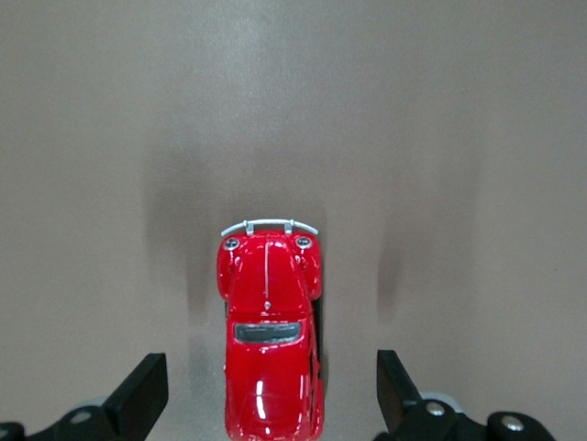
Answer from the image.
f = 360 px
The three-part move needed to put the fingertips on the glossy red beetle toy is 0 centimeters to the left, 5 centimeters up and 1 centimeter back.
